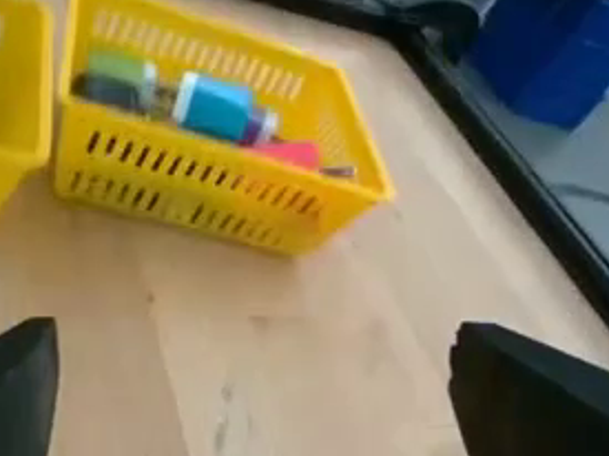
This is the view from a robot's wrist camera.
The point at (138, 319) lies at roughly 27 cm from the camera.
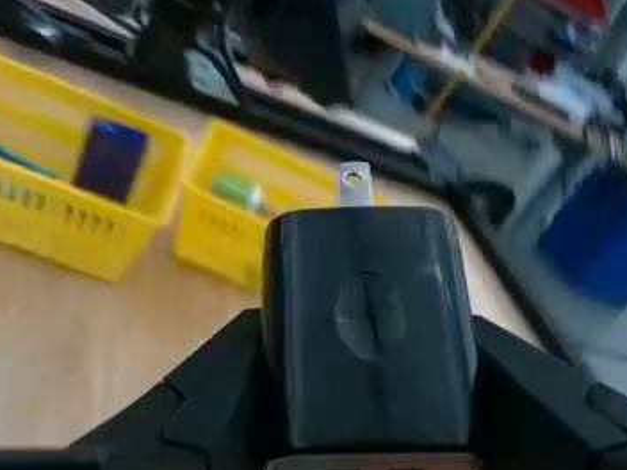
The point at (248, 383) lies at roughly 8 cm from the camera.
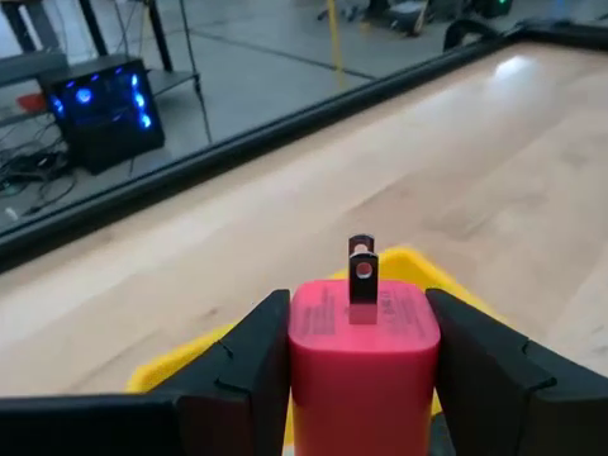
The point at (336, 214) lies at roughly 28 cm from the camera.
